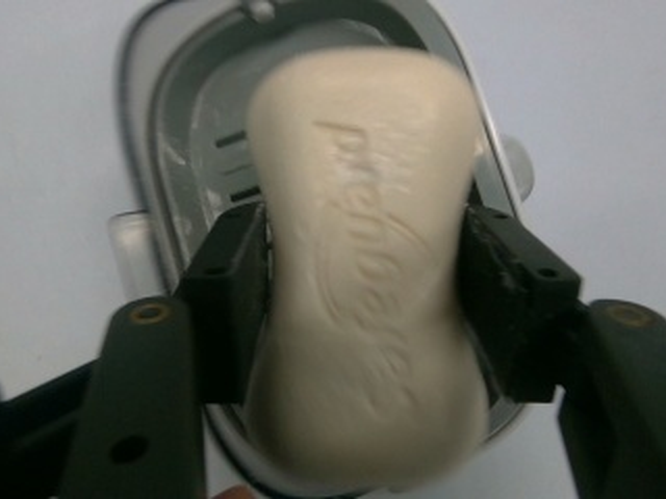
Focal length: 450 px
<question>Point column 53, row 325 — depth? A rough figure will do.</question>
<answer>Around 144 millimetres.</answer>
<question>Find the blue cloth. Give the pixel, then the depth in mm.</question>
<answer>I don't see a blue cloth.</answer>
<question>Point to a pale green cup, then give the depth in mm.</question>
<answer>This image doesn't seem to have a pale green cup in it.</answer>
